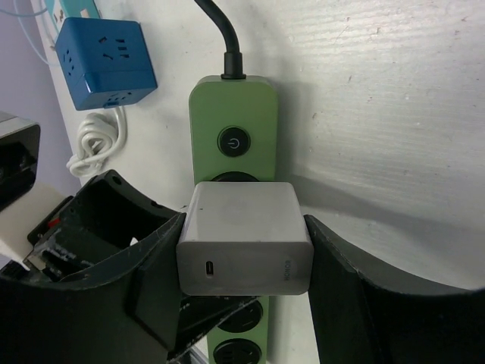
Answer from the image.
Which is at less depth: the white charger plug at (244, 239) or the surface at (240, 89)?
the white charger plug at (244, 239)

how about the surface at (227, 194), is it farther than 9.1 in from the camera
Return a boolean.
False

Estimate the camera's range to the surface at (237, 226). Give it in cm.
About 12.4 cm from the camera.

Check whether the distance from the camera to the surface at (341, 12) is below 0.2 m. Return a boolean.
True

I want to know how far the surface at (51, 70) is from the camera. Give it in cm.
Around 50.0 cm.

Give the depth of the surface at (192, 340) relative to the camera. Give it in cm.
17.7 cm.

